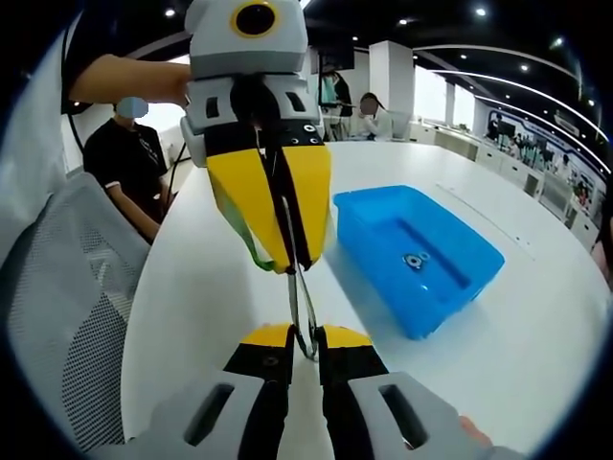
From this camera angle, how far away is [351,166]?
47.9 centimetres

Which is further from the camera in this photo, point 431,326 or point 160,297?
point 160,297

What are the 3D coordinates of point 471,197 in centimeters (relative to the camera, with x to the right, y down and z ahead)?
(38.3, -8.7, 35.5)

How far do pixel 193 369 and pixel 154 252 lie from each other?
185 mm

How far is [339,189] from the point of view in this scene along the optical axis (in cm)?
36.3

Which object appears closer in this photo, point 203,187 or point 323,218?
point 323,218

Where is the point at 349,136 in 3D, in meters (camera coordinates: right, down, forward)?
(0.490, -1.180, 2.199)

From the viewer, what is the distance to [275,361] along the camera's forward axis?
2.72 inches

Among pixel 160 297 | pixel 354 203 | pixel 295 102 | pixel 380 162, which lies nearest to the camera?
pixel 295 102

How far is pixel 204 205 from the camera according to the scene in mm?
326

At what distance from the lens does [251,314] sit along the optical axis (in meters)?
0.16

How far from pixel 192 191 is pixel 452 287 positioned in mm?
487

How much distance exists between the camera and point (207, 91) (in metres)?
0.09

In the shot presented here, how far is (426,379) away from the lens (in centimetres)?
10.3

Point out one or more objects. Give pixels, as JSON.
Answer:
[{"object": "thin metal tweezers", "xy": [299, 288]}]

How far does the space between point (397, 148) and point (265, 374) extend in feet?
2.79

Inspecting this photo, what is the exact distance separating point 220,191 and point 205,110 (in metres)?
0.05

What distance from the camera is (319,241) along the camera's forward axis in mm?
76
